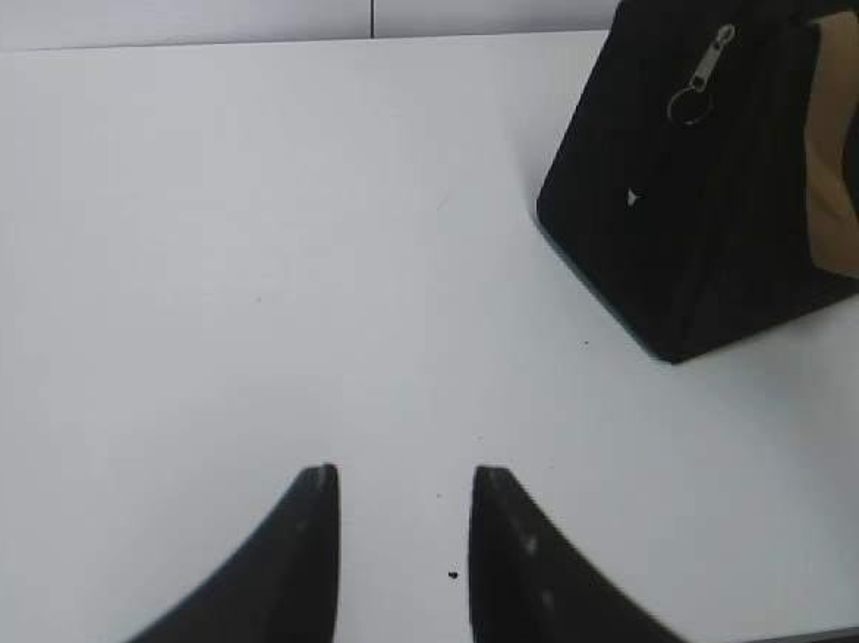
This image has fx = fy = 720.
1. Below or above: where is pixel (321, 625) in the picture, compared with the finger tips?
below
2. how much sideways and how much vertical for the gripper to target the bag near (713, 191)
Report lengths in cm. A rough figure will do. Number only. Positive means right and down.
(+15, -1)
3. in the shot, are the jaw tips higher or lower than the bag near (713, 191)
lower
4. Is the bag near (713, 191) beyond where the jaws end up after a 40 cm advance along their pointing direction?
no
